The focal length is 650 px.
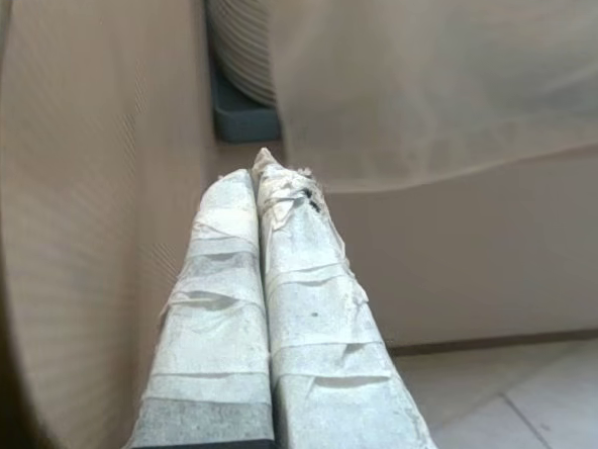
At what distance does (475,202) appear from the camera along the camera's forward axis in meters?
0.728

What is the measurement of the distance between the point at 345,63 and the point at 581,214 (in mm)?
341

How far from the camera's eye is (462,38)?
618mm

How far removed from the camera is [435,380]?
100.7 centimetres

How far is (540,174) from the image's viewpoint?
0.707m

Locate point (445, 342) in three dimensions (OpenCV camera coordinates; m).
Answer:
(0.211, 0.174, 0.997)

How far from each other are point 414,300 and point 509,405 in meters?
0.245

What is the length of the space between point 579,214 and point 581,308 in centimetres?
24.4

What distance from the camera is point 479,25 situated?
614 millimetres

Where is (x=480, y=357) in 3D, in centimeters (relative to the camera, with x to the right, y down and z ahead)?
(27.0, 20.3, 103.5)

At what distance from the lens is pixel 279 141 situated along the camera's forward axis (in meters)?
0.681

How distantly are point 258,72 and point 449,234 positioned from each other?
0.959 ft

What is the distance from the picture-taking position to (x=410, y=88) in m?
0.637

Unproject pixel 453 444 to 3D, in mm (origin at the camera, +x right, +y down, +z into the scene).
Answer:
(210, 307, 941)

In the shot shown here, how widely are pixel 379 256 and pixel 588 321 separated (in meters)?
0.399

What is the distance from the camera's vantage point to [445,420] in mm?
966

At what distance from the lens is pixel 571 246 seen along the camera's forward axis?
2.712 feet
